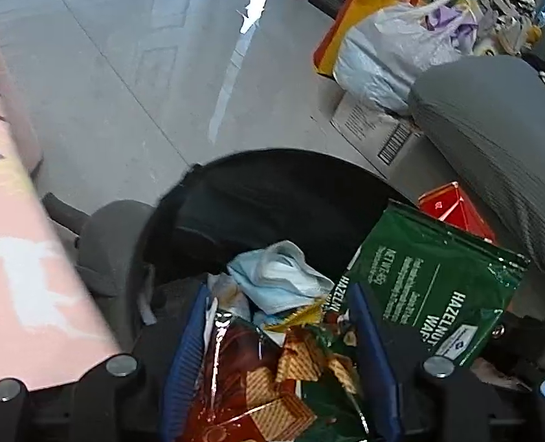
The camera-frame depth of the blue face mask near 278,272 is 0.308 m.
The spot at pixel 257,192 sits 0.274 m from the camera.
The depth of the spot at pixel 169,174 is 0.769 m.
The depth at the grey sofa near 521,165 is 0.507 m.
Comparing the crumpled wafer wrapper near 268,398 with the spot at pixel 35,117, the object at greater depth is the spot at pixel 35,117.
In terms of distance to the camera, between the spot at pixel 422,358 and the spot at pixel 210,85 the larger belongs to the spot at pixel 210,85.
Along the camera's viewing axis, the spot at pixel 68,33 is 0.930 m out.
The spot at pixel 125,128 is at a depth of 0.797 m.
